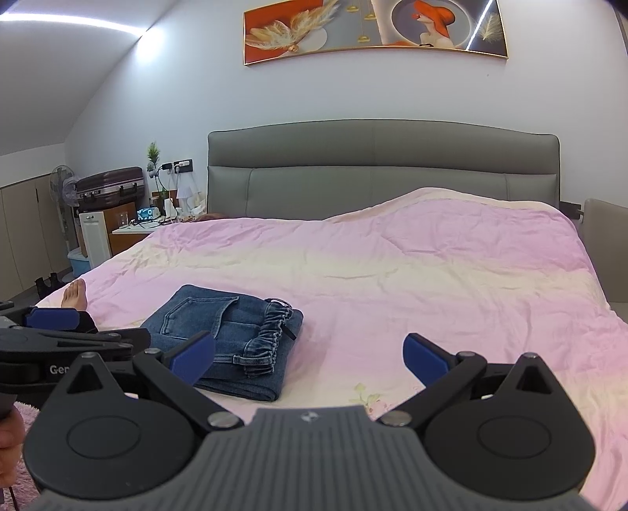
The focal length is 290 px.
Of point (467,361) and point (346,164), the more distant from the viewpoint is point (346,164).
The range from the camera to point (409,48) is 1.112 m.
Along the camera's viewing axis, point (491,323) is 0.519 m out.
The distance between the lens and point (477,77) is 1.063 m.
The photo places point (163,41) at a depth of 1.413 m.
